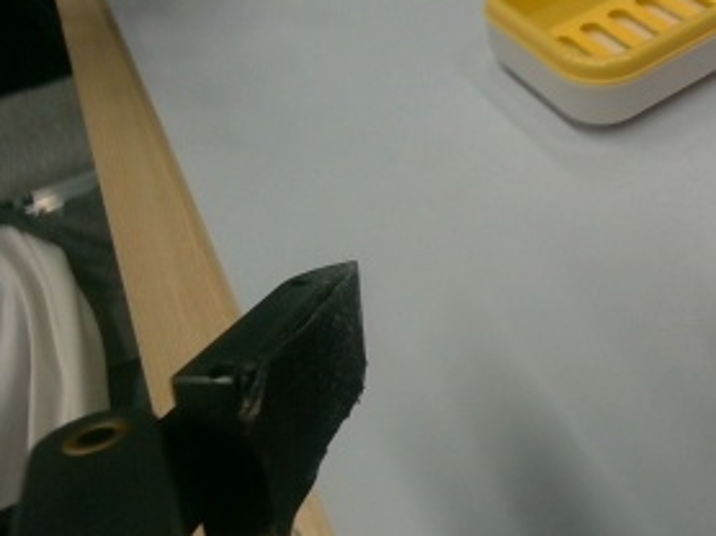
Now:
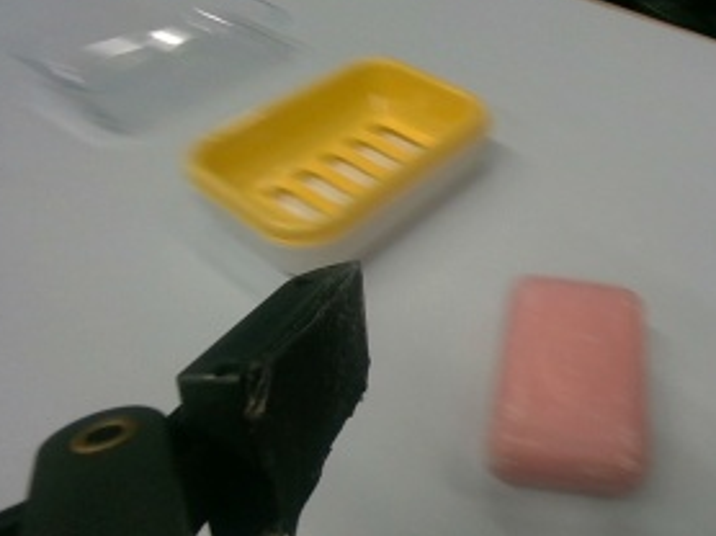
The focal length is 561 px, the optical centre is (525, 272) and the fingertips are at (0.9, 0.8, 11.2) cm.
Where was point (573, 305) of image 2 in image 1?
out of view
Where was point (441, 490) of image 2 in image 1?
[713, 357]
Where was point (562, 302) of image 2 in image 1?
out of view
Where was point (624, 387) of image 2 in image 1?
out of view
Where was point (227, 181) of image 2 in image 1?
[524, 14]
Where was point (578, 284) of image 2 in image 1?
out of view
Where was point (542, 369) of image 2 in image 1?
out of view
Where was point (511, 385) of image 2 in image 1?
out of view
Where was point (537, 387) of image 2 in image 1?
out of view
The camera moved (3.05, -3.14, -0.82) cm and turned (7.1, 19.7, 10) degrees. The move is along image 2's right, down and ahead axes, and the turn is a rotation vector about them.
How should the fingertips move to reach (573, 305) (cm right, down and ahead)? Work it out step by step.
Match in image 1: out of view, so can't triangulate
Depth ≈ 20.9 cm
Right of the camera = (x − centre x) × depth ÷ focal length = (573 − 525) × 20.9 ÷ 561 = 1.8 cm
Down from the camera = (y − centre y) × depth ÷ focal length = (305 − 272) × 20.9 ÷ 561 = 1.2 cm
Offset = (right, down, depth) − fingertips = (1.8, 1.2, 20.9) − (0.9, 0.8, 11.2) = (0.9, 0.4, 9.7) cm
If I closed now, would that point be between the fingertips? no
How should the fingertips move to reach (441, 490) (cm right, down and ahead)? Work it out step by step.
Match in image 1: (713, 357)
Lens distortion: small
Without the rotation = (713, 357) rotated by (-7.1, -19.7, -10) degrees = (533, 407)
Parallax in x = 533 − 441 = 92 px
Pixels from centre = 533 − 525 = 8 px
Depth = (focal length × move right − pixels from centre × move ahead) ÷ parallax = (561 × 3.05 − 8 × (-0.82)) ÷ 92 = (1711.05 − (-6.56)) ÷ 92 = 1717.61 ÷ 92 = 18.7 cm
Right of the camera = (x − centre x) × depth ÷ focal length = (441 − 525) × 18.7 ÷ 561 = -2.8 cm
Down from the camera = (y − centre y) × depth ÷ focal length = (490 − 272) × 18.7 ÷ 561 = 7.3 cm
Offset = (right, down, depth) − fingertips = (-2.8, 7.3, 18.7) − (0.9, 0.8, 11.2) = (-3.7, 6.5, 7.5) cm
If I closed now, would that point be between the fingertips? no
